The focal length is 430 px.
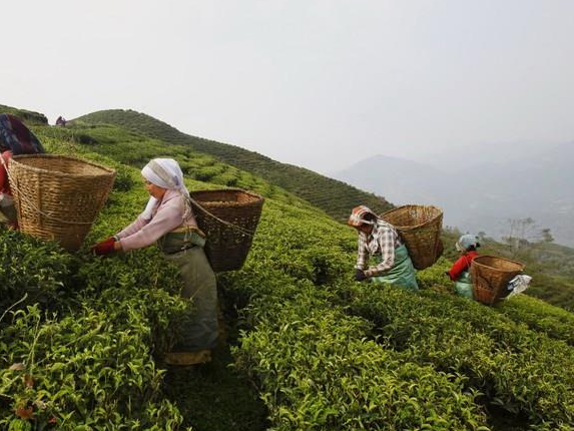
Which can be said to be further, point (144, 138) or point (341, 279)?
point (144, 138)

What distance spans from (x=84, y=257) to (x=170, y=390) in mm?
1370

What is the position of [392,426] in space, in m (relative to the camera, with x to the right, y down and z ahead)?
(0.56, 1.15, 2.42)

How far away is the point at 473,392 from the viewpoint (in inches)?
121

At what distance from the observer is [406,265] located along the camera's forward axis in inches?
216

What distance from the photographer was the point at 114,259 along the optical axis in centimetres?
366

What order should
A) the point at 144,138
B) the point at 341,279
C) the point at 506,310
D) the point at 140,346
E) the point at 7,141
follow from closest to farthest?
the point at 140,346, the point at 7,141, the point at 341,279, the point at 506,310, the point at 144,138

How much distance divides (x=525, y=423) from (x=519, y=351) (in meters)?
0.78

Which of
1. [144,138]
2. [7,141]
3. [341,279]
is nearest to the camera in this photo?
[7,141]

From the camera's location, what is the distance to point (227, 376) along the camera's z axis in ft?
12.5

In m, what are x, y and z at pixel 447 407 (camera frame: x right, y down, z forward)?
(0.93, 1.14, 2.68)

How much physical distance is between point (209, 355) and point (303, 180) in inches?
1178

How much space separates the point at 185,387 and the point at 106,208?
12.4ft

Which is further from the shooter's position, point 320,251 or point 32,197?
point 320,251

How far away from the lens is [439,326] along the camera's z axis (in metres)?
4.22

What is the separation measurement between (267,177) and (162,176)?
28650 millimetres

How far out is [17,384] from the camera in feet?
5.86

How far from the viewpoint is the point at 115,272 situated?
3.37m

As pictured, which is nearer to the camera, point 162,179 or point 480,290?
point 162,179

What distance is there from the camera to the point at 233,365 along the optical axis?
341cm

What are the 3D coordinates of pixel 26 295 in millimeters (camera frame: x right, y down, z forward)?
(-1629, 499, 2448)

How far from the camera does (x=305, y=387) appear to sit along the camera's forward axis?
269cm

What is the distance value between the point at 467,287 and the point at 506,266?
2.12ft
